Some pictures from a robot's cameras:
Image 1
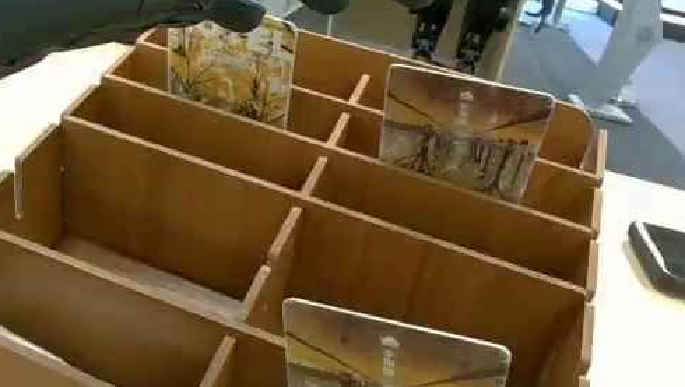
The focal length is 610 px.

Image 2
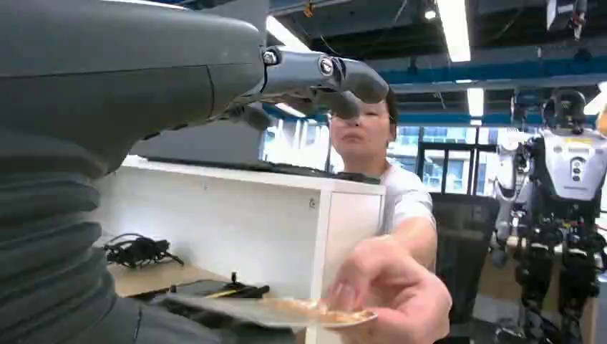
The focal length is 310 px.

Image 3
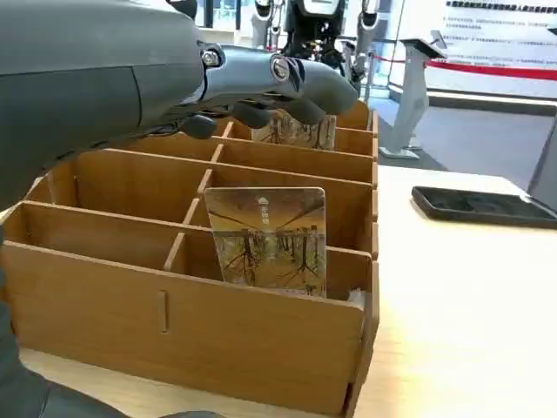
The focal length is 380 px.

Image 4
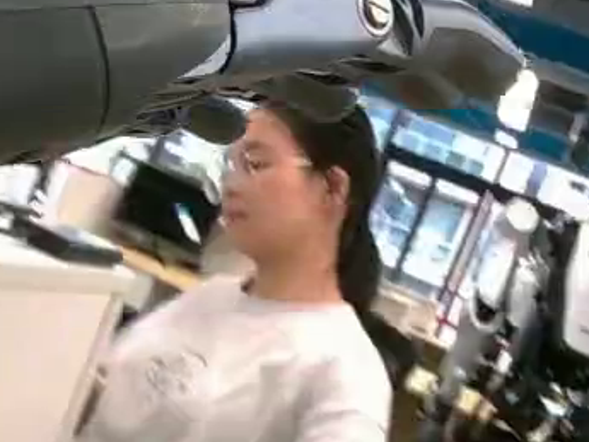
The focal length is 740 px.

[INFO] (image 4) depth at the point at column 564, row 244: 204.8 cm
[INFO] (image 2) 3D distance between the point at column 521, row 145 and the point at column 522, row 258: 70.2 cm
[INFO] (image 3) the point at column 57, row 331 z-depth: 19.5 cm
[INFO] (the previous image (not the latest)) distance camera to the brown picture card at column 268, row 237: 17.1 cm
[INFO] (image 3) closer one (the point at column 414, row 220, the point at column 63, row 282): the point at column 63, row 282
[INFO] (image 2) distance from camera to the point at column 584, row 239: 172.3 cm
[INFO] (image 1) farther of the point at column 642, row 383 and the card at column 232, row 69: the point at column 642, row 383
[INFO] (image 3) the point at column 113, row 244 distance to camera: 19.9 cm
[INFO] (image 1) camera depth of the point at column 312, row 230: 20.4 cm
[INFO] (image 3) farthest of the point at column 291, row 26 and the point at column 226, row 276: the point at column 291, row 26
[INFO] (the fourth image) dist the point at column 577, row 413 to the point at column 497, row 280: 46.3 cm
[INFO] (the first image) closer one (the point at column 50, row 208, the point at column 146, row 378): the point at column 146, row 378
